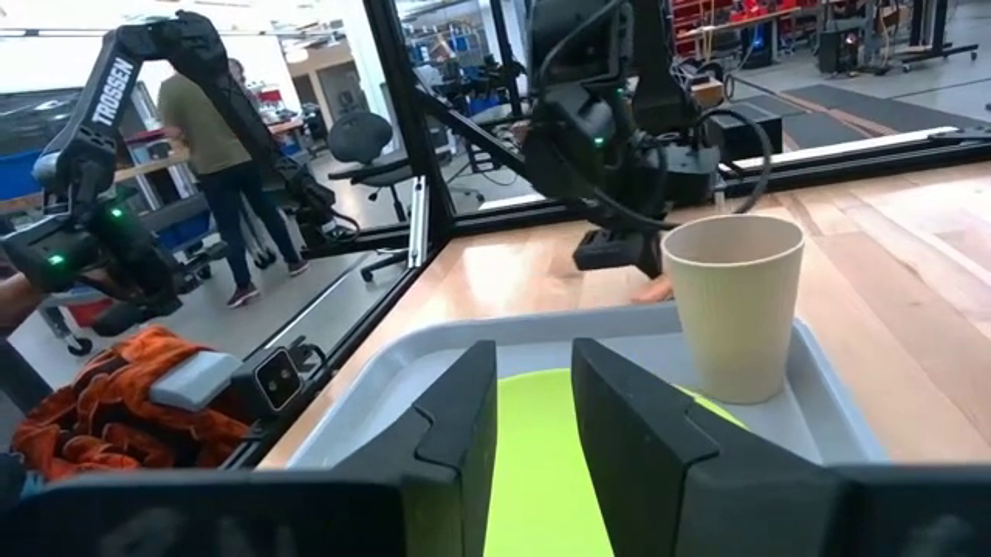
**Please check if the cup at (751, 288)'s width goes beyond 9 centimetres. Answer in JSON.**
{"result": false}

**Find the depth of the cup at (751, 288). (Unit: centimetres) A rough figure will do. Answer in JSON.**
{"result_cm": 27}

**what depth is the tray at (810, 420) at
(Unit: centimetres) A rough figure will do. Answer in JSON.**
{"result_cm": 30}

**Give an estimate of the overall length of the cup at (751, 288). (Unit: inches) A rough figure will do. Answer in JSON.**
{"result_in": 5}

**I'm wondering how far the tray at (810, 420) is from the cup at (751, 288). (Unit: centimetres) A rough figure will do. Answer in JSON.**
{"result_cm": 9}

